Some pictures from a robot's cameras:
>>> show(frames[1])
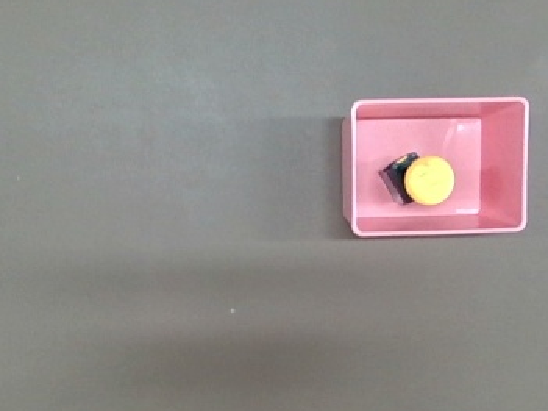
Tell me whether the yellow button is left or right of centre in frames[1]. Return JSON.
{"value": "right"}
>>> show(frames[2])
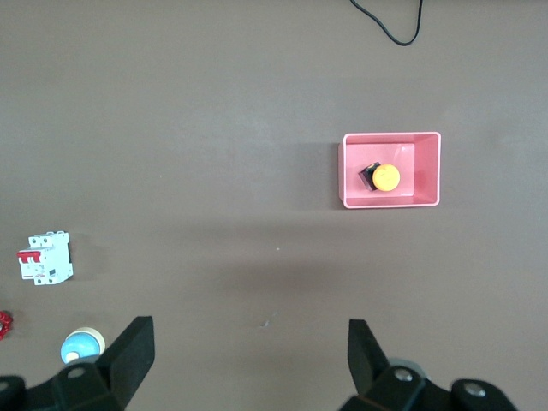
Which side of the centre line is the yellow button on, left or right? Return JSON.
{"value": "right"}
